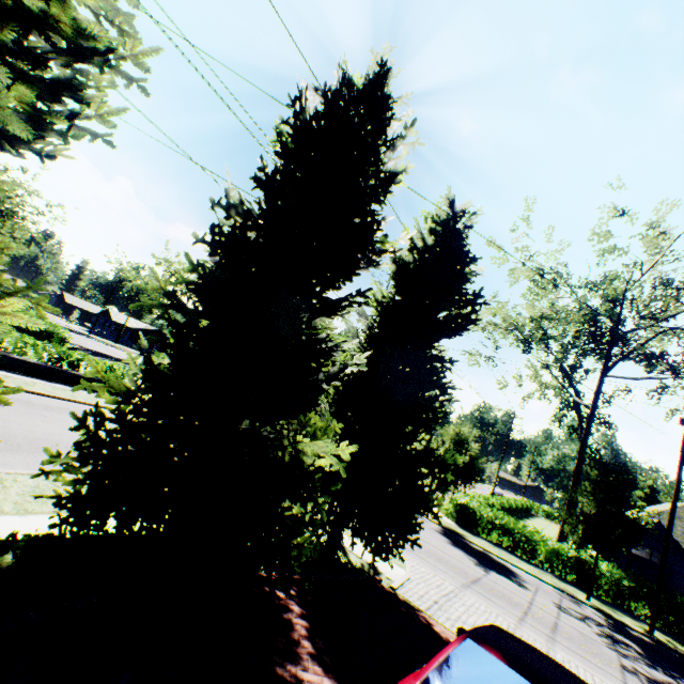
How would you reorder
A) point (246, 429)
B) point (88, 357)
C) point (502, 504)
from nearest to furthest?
point (88, 357) < point (246, 429) < point (502, 504)

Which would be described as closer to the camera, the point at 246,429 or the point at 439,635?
the point at 246,429

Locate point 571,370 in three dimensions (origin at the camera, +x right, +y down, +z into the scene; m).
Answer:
(18.63, 2.30, 27.80)

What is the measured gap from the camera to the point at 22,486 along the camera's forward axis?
24.5ft

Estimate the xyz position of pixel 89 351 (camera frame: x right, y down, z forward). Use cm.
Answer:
(-2938, 106, 3975)

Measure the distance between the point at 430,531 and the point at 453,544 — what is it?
4.24 ft

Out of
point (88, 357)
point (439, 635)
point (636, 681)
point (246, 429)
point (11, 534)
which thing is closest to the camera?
point (11, 534)

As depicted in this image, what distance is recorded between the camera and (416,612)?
8875 mm

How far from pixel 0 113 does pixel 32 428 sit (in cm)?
1222

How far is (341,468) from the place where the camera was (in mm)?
6523

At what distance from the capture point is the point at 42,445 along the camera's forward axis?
33.3 ft

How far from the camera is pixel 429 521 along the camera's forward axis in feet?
69.6

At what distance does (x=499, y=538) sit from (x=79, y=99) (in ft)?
91.2

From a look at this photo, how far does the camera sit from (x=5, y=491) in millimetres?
7082

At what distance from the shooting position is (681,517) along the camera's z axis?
27.2 meters

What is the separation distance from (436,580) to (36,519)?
37.7 ft

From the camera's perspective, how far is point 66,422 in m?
12.9

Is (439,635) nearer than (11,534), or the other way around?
(11,534)

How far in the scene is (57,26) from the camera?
3080 millimetres

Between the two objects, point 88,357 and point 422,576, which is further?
point 422,576

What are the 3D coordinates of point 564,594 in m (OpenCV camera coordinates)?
(10.90, 12.37, 16.73)

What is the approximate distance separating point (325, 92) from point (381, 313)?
19.3 ft

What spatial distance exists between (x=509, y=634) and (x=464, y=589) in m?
10.2
